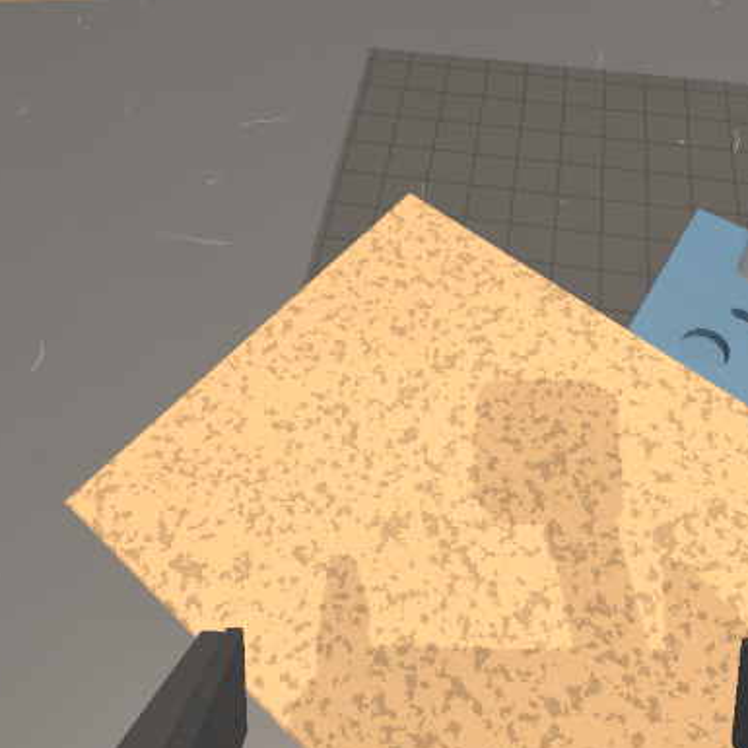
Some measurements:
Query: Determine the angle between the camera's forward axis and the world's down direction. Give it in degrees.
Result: 29°
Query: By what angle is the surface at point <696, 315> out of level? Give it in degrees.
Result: 0°
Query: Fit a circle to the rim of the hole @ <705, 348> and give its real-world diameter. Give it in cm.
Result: 1.8 centimeters
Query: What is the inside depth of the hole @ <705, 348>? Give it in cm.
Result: 0.5 centimeters
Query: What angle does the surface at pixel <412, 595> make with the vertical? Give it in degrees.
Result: 90°
